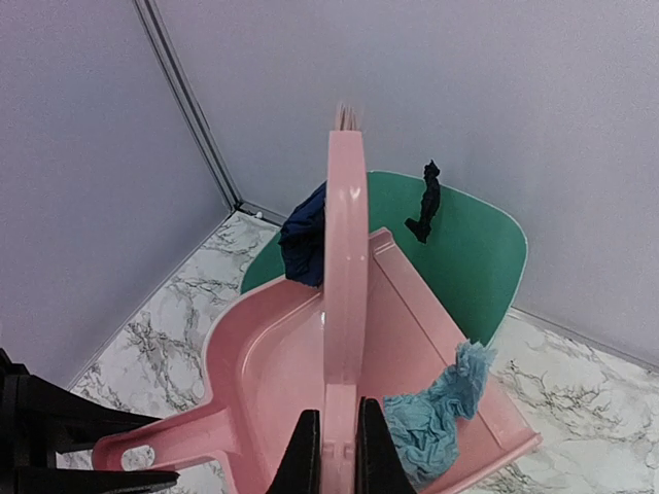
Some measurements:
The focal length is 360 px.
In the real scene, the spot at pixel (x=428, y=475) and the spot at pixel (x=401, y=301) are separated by 9.0 cm, point to point.
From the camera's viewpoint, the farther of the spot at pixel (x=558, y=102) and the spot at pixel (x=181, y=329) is the spot at pixel (x=181, y=329).
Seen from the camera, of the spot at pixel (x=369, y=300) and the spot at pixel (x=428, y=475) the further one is the spot at pixel (x=369, y=300).
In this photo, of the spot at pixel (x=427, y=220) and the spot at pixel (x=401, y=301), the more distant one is the spot at pixel (x=427, y=220).
